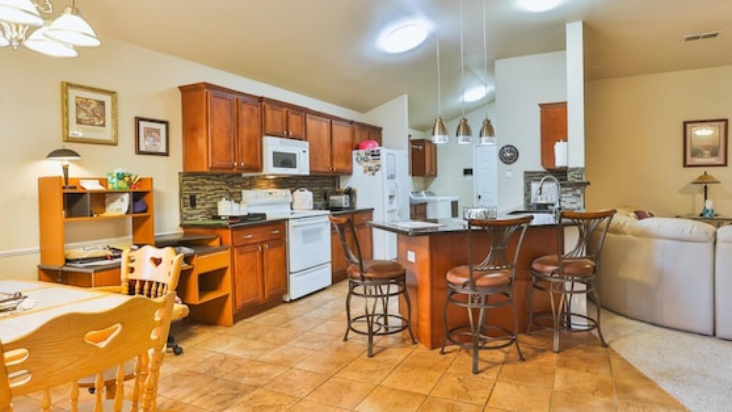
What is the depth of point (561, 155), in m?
4.75
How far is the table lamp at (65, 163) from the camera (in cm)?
303.9
